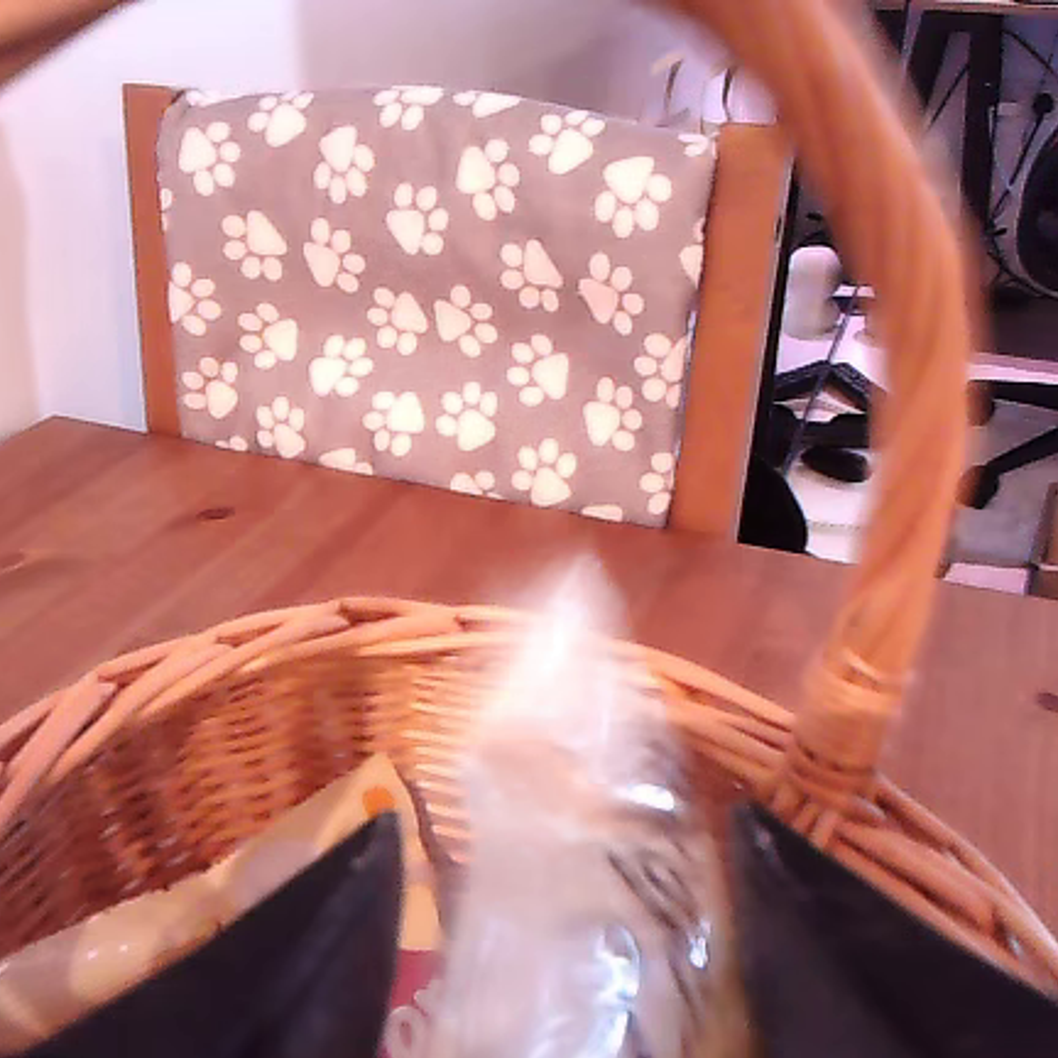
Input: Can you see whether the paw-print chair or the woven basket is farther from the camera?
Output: paw-print chair
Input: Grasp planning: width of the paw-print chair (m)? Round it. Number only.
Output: 0.18
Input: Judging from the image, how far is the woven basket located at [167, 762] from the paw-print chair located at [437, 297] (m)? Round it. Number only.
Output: 0.33
